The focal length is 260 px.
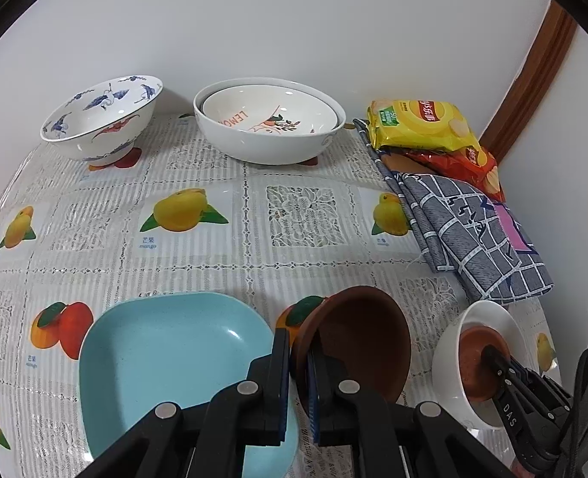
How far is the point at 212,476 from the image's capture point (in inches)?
1.45

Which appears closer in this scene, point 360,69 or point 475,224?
point 475,224

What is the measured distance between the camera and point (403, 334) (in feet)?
0.383

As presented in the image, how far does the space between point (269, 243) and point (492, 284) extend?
9.12 inches

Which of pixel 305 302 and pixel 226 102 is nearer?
pixel 305 302

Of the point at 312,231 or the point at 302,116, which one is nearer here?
the point at 312,231

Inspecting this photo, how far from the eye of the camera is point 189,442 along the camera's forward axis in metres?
0.055

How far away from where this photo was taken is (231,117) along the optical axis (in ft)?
1.159

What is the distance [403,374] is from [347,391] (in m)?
0.059

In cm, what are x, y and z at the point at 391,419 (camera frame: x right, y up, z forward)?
(3.0, -5.3, 6.2)

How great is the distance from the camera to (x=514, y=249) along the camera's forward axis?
0.299m

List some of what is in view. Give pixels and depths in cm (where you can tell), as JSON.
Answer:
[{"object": "brown saucer", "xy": [354, 349], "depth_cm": 12.2}, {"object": "blue square plate", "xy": [170, 370], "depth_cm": 15.8}, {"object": "plain white wall", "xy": [299, 28]}, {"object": "lemon-print dish", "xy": [268, 111], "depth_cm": 37.7}, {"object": "blue-patterned bowl", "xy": [102, 117], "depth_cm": 29.9}, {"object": "glossy tablecloth", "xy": [256, 246], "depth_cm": 25.0}]

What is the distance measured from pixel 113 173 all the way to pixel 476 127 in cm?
72.3

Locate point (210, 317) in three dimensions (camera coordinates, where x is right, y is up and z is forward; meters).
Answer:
(-0.060, -0.055, 0.177)

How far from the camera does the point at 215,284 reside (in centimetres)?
21.7

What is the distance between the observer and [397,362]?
0.369ft

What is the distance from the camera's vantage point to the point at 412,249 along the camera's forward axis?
29.1 cm

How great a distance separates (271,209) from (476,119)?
54.9 centimetres
